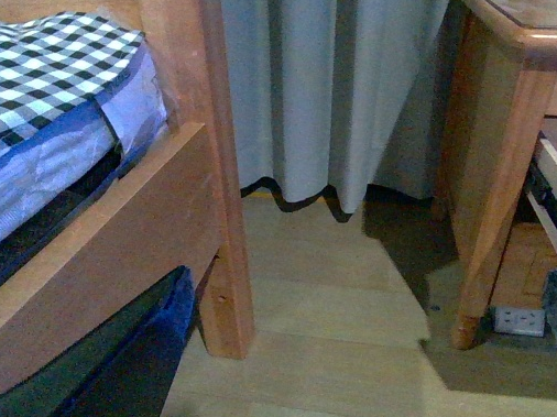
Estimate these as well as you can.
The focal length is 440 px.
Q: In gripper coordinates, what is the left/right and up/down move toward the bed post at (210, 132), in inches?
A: 5.1 inches to the left, 4.1 inches down
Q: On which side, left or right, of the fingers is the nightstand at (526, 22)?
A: right
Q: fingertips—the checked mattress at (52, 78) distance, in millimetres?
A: approx. 315 millimetres
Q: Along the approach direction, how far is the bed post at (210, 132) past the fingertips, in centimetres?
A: approx. 35.2 centimetres
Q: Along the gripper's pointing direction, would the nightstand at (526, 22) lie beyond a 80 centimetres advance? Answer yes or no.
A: no
